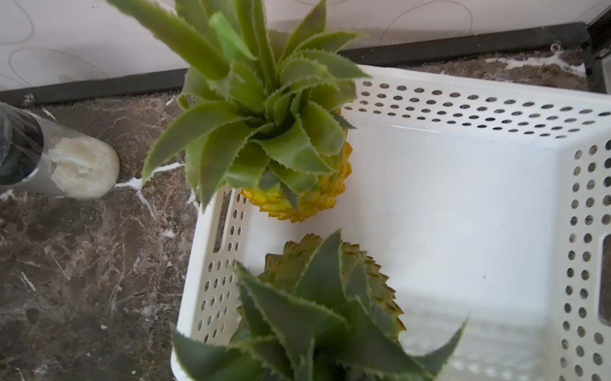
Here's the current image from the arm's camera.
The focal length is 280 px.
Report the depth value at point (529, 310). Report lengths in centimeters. Around 26.3 centimetres.
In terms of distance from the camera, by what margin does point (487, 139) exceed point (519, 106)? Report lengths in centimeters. Around 5.1 centimetres.
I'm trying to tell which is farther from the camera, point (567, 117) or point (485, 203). Point (485, 203).
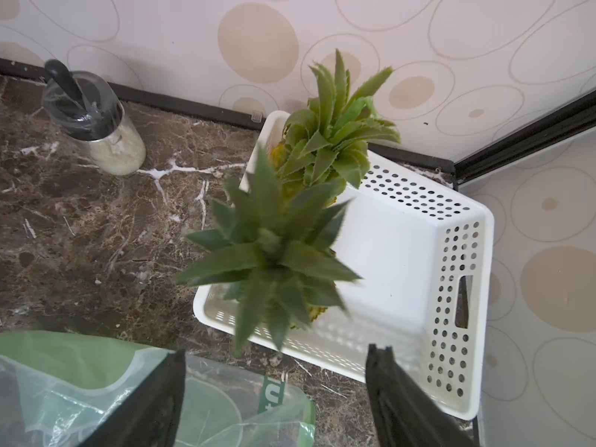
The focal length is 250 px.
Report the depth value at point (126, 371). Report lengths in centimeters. Around 22.8 centimetres.
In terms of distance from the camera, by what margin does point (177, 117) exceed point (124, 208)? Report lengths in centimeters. Around 4.8 centimetres.
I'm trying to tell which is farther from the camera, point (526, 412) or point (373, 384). Point (526, 412).
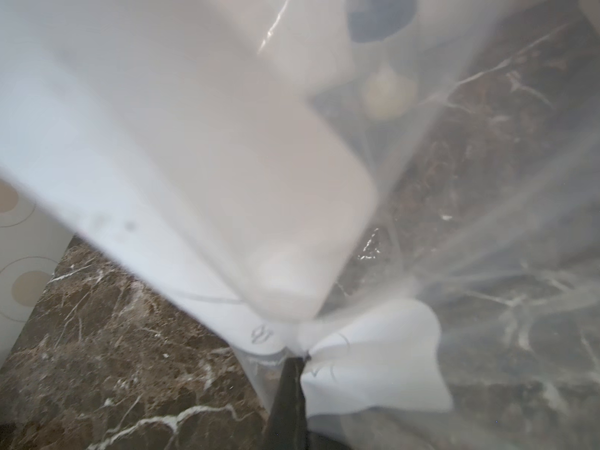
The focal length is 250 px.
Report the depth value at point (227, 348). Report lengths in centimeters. Around 22.8 centimetres.
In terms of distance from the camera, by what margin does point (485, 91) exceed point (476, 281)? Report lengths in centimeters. Around 8.3 centimetres.
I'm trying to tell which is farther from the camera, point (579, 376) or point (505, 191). Point (505, 191).
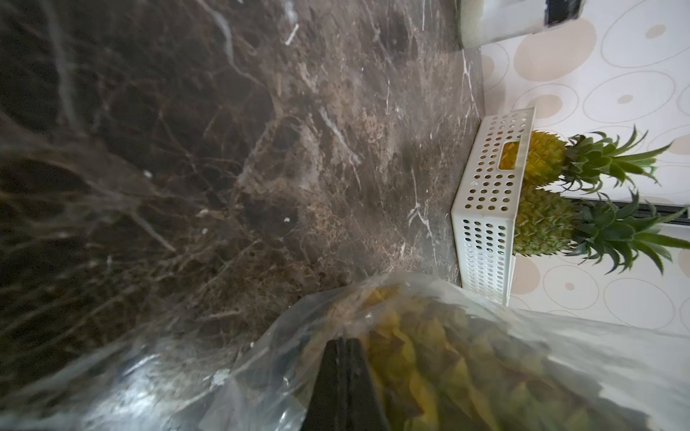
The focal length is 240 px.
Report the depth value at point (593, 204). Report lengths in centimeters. Around 34.5 centimetres.
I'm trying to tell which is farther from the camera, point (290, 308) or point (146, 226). Point (290, 308).
